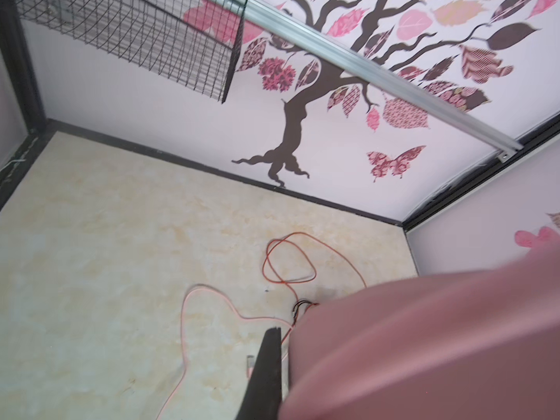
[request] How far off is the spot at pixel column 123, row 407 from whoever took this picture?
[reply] 17.4 in
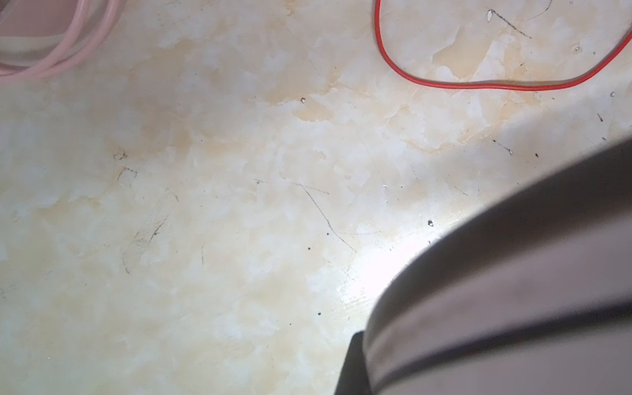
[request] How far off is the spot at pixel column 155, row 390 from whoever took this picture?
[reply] 13.3 in
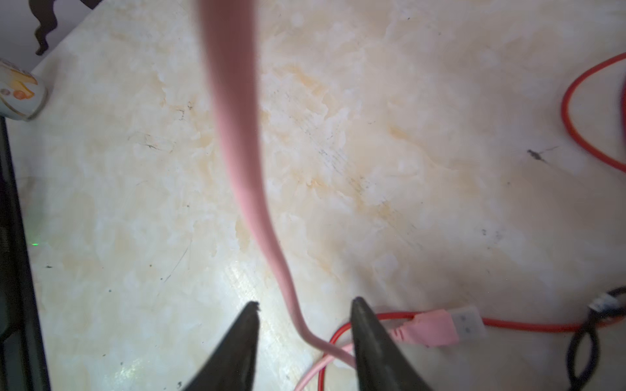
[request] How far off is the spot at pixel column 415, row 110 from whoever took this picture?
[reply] 6.7 in
